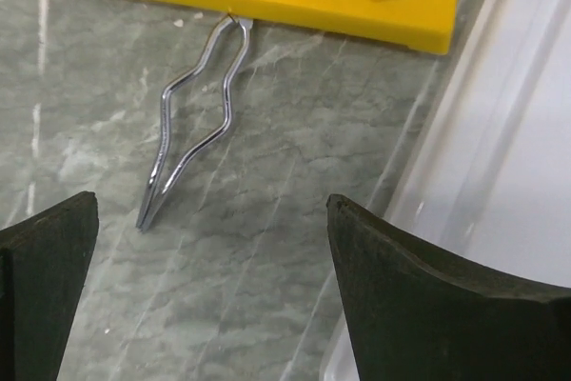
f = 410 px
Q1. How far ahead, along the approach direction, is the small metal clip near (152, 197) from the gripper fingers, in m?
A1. 0.033 m

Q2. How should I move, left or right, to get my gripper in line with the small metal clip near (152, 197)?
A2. Left

